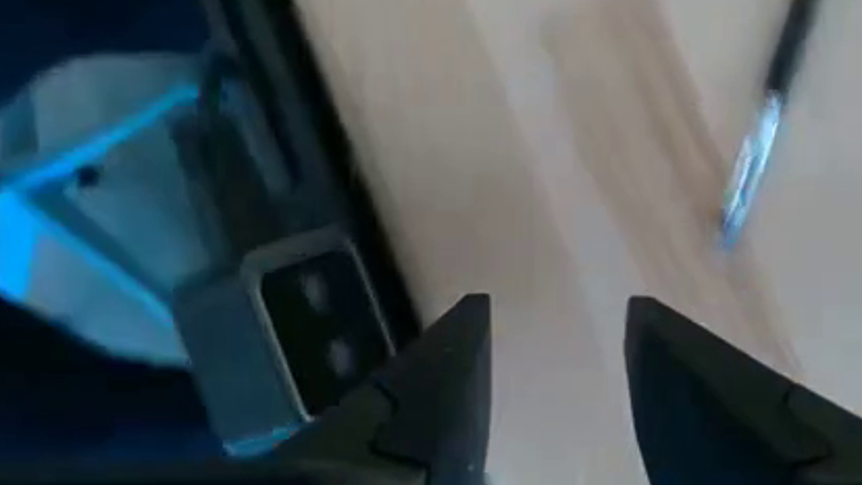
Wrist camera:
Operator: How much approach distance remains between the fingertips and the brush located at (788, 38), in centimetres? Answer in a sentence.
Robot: The fingertips would come level with the brush located at (788, 38) after a forward move of 7.6 cm.
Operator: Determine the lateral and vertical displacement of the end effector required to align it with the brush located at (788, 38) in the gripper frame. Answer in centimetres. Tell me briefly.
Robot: Shift 6.0 cm right and 3.7 cm up.
